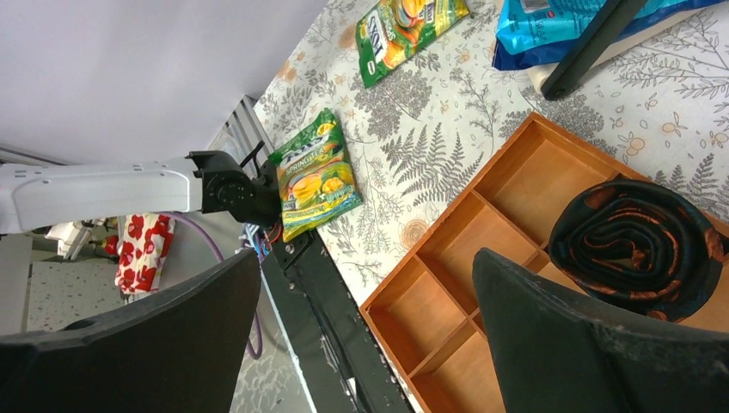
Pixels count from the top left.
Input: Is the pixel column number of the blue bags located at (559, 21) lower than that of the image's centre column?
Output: no
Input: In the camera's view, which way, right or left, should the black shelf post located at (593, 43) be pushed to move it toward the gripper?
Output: left
